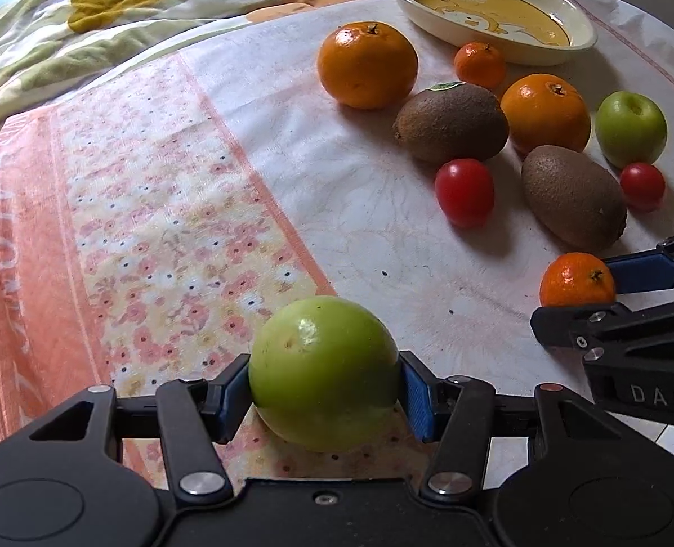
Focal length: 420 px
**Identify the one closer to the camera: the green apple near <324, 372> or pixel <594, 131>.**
green apple near <324, 372>

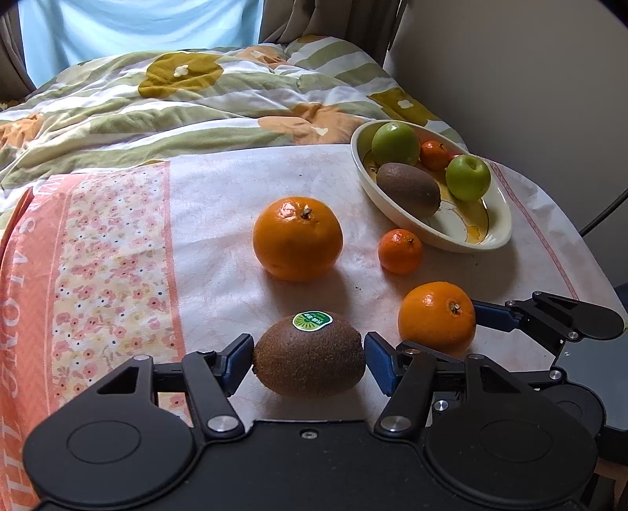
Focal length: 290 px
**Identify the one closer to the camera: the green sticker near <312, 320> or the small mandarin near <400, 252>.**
green sticker

